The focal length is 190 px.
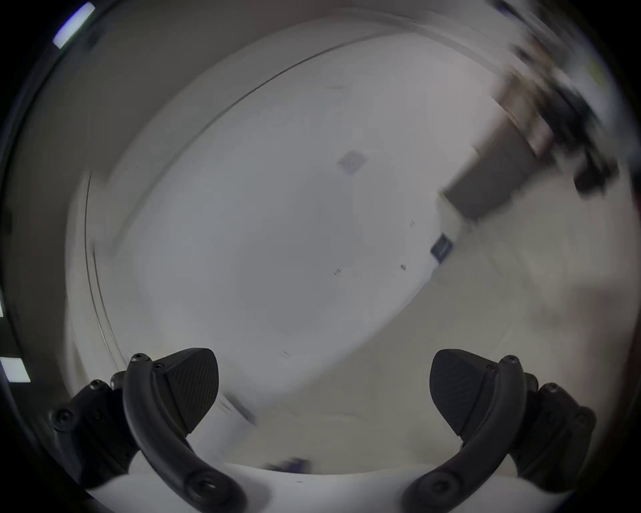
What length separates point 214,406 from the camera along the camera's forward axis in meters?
0.889

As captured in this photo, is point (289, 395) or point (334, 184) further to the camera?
point (334, 184)

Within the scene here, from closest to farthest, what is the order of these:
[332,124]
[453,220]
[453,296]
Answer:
[453,296] → [453,220] → [332,124]

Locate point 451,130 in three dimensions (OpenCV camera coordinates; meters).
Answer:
(1.231, -1.196, 1.258)

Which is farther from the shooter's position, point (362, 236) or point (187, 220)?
point (187, 220)

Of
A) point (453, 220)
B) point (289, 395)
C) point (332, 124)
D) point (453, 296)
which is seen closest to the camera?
point (453, 296)

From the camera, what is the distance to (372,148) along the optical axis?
1322 millimetres

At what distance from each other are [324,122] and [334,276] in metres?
1.332

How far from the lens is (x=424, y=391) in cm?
37.6

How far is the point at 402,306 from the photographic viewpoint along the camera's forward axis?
1.148 metres

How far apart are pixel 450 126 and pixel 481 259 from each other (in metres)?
1.520

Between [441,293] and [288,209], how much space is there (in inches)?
43.46

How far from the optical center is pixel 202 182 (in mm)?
1477

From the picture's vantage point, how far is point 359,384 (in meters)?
0.648

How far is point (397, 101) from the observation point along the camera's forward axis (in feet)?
4.482

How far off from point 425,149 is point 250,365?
2.209 m

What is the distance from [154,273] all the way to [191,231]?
646mm

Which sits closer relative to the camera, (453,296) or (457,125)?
(453,296)

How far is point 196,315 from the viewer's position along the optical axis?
131.3 cm

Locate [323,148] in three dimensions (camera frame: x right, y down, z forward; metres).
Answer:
(0.016, -0.872, 1.369)

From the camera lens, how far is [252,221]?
1350 millimetres

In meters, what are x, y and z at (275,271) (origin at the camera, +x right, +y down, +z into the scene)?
(-0.309, 0.095, 1.280)

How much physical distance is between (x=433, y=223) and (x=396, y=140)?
2.506 feet
